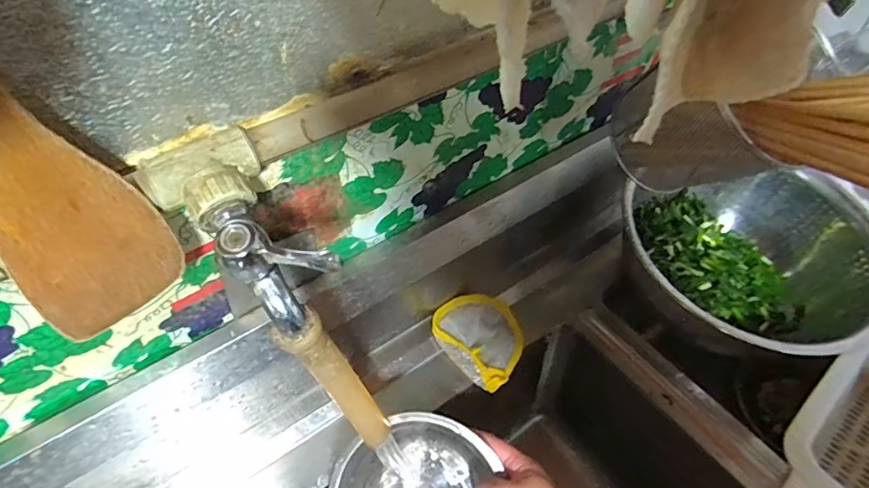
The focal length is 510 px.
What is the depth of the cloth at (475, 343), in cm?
56.3
